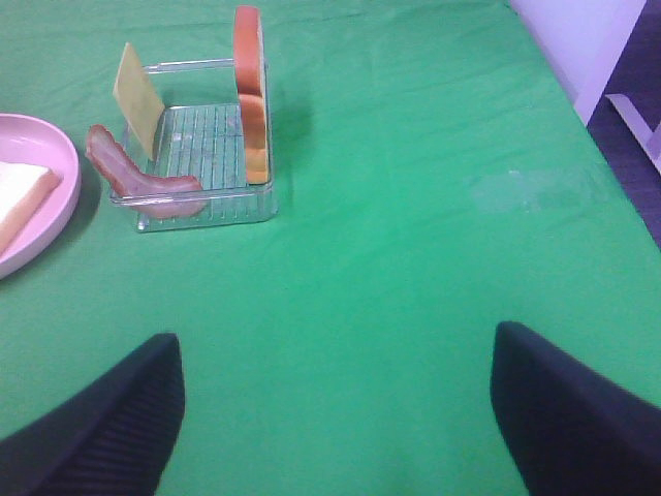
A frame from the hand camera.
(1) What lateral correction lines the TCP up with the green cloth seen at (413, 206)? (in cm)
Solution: Right: 8.3 cm.
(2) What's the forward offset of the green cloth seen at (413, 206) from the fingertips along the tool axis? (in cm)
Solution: Roughly 34.2 cm.
